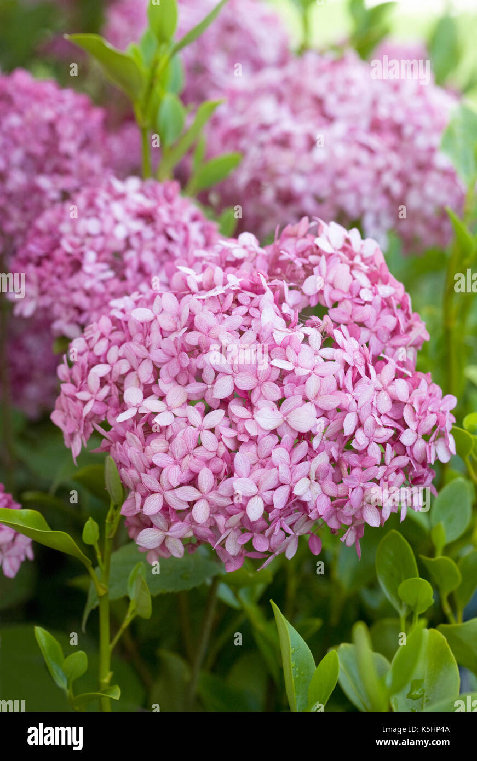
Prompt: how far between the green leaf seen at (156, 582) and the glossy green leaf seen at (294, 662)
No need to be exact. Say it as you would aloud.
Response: six centimetres

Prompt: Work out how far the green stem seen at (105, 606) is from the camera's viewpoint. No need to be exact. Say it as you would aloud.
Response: thirty-four centimetres

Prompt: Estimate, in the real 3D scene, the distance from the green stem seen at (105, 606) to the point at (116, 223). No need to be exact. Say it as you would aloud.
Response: fifteen centimetres

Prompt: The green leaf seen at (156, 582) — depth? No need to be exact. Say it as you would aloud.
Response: thirty-seven centimetres

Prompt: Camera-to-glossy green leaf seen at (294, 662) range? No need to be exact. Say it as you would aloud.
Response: thirty-three centimetres

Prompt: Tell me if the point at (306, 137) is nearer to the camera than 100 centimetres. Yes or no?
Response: yes

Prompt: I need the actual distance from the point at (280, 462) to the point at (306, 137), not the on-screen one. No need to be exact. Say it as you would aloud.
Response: twenty-three centimetres

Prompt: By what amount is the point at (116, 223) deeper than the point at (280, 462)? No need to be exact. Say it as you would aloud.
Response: ten centimetres

